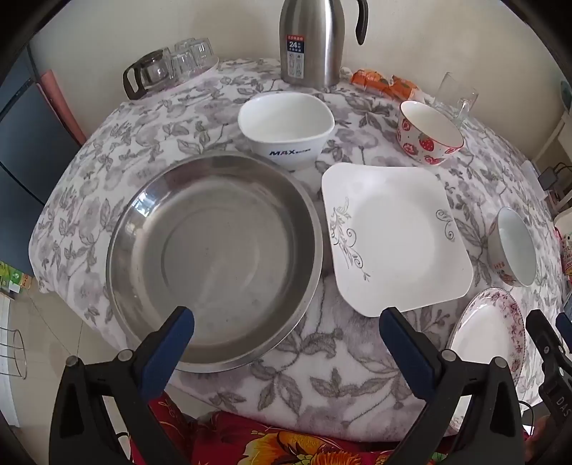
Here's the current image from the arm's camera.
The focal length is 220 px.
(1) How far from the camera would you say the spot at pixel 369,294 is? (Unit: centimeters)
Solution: 18.6cm.
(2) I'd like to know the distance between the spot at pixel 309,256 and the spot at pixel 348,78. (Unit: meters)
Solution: 0.453m.
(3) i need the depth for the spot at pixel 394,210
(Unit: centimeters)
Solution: 23.5cm.
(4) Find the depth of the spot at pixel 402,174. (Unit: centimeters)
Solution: 23.5cm.
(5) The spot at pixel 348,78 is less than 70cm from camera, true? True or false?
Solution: True.
